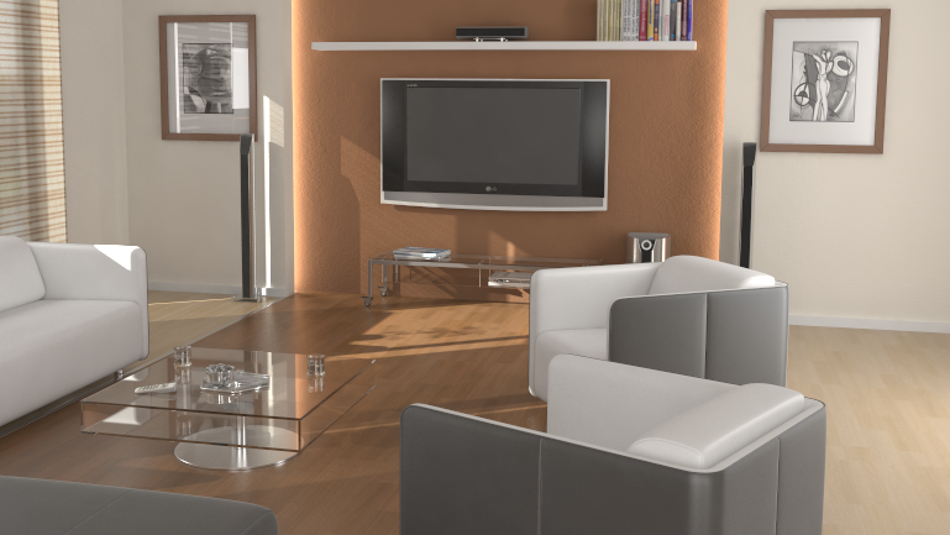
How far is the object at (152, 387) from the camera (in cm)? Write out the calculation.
Edge pixels: (134, 391), (176, 386)
Real size ~ 16.9 cm
Size in pixels = sqrt((176 - 134)**2 + (391 - 386)**2) = 42 px
Focal length ~ 1100 px
Distance from the camera = focal length * real size / size in pixels = 1100 * 16.9 / 42 = 442.6 cm
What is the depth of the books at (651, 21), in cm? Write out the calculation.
Edge pixels: (652, 0), (651, 40)
Real size ~ 28.5 cm
Size in pixels = sqrt((652 - 651)**2 + (40 - 0)**2) = 40 px
Distance from the camera = focal length * real size / size in pixels = 1100 * 28.5 / 40 = 783.8 cm
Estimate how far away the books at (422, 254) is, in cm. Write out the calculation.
Edge pixels: (393, 252), (450, 255)
Real size ~ 39.6 cm
Size in pixels = sqrt((450 - 393)**2 + (255 - 252)**2) = 57 px
Distance from the camera = focal length * real size / size in pixels = 1100 * 39.6 / 57 = 764.2 cm
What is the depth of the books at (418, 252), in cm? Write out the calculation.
Edge pixels: (393, 250), (449, 255)
Real size ~ 39.3 cm
Size in pixels = sqrt((449 - 393)**2 + (255 - 250)**2) = 56 px
Distance from the camera = focal length * real size / size in pixels = 1100 * 39.3 / 56 = 772.0 cm
